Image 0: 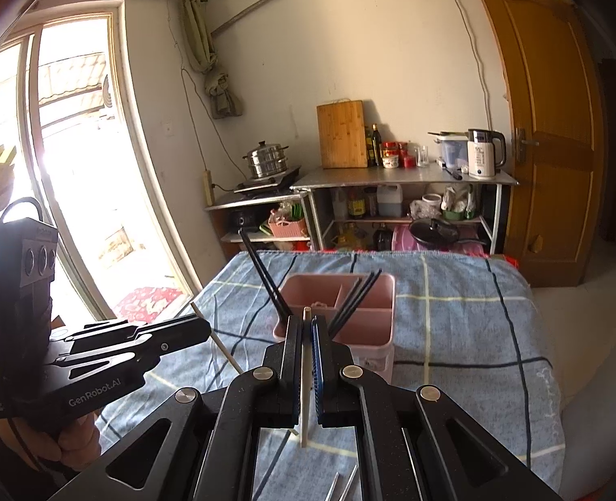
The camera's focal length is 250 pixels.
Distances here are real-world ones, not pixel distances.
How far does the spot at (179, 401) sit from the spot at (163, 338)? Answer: 87 millimeters
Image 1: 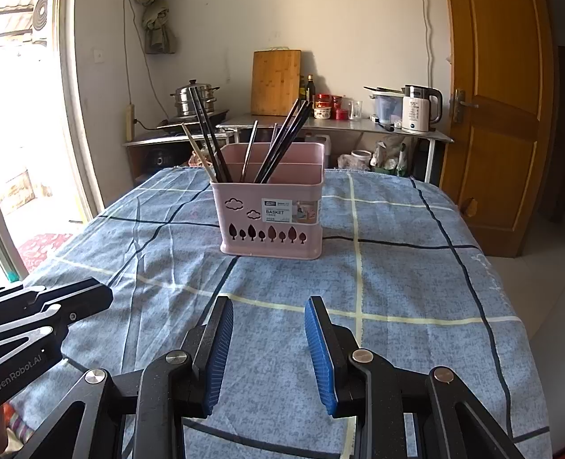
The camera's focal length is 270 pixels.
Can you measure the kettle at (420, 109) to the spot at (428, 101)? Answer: 67 millimeters
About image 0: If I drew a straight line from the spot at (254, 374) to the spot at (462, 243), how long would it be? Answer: 1415 millimeters
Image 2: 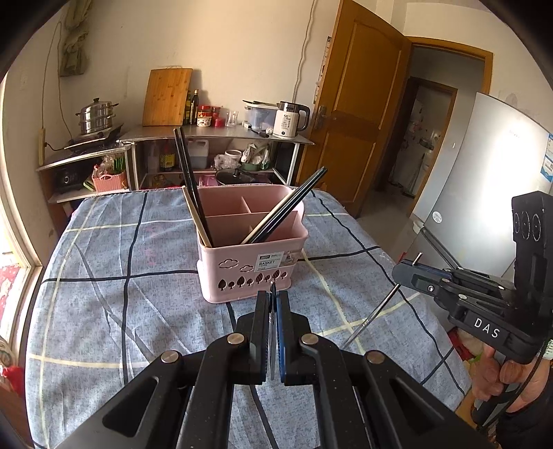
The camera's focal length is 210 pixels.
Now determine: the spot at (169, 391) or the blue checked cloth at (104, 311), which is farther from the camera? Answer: The blue checked cloth at (104, 311)
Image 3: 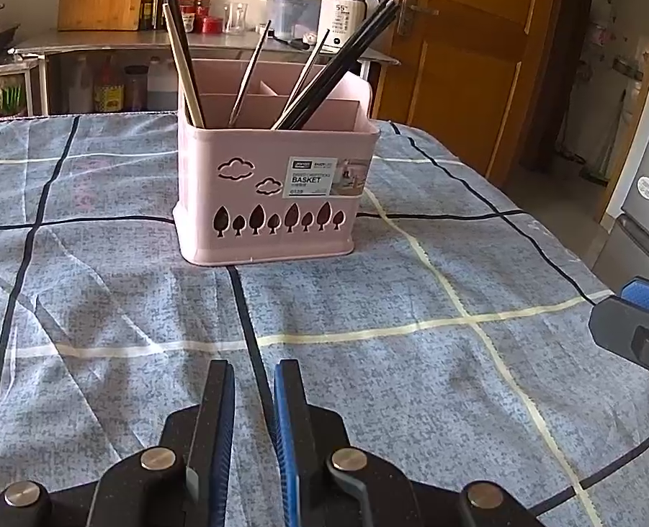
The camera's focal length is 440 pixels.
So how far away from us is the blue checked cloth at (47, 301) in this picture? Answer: 254 millimeters
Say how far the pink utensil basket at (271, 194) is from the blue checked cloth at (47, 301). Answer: 178 millimeters
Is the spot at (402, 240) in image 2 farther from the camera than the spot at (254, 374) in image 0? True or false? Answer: True
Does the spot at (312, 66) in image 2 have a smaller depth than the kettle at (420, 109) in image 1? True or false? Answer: False
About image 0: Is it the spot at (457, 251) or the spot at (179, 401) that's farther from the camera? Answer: The spot at (457, 251)
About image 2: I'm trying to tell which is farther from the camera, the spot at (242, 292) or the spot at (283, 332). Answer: The spot at (242, 292)
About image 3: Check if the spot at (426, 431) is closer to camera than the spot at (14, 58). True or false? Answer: True
